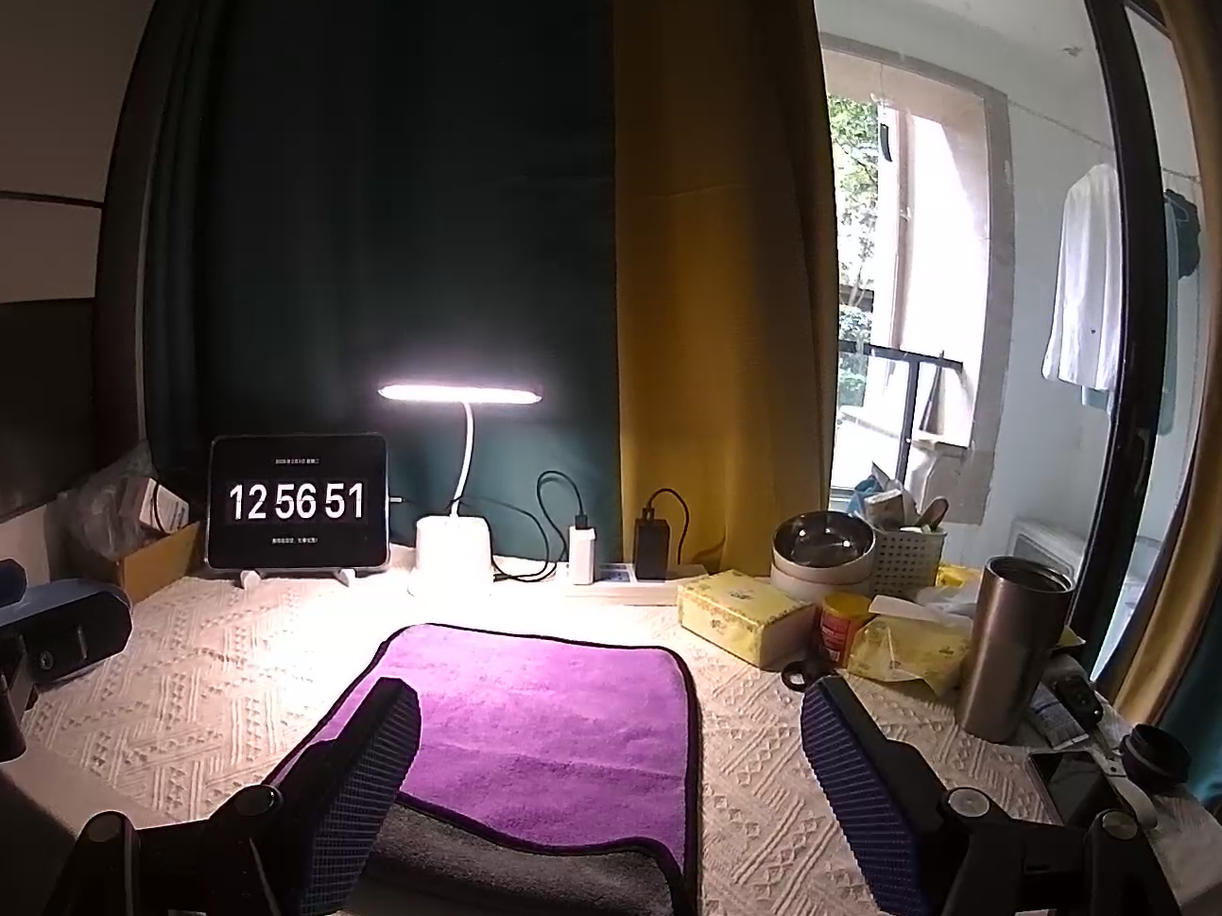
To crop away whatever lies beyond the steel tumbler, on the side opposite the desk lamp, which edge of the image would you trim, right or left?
right
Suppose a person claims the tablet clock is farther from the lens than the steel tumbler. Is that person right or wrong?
right
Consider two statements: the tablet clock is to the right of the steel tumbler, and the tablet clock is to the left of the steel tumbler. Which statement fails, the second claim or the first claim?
the first claim
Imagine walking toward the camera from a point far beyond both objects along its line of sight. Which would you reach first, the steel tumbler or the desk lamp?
the desk lamp
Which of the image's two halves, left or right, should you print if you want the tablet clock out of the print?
right
